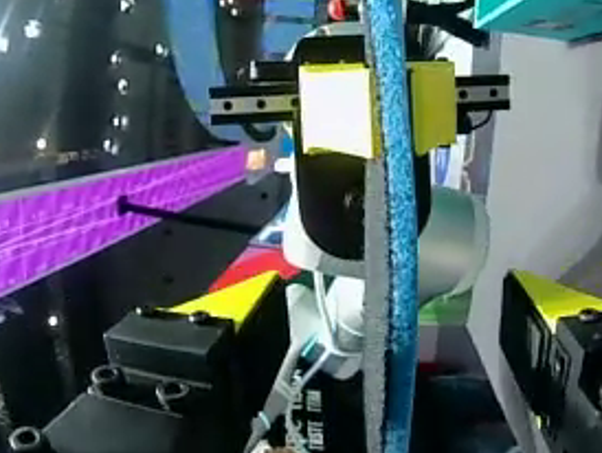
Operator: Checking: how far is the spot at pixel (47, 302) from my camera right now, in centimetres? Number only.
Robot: 693
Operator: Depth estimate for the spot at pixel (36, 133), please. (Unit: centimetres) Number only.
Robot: 614
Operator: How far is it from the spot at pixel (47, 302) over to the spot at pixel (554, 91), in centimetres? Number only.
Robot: 800
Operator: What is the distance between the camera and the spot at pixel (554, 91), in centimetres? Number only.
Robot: 59
